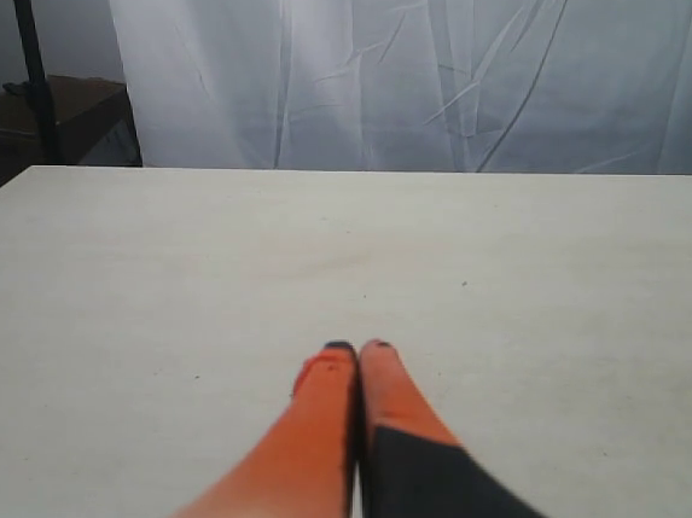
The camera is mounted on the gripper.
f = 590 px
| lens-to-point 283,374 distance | 402 mm |
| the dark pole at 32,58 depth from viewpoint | 749 mm |
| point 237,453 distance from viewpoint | 348 mm |
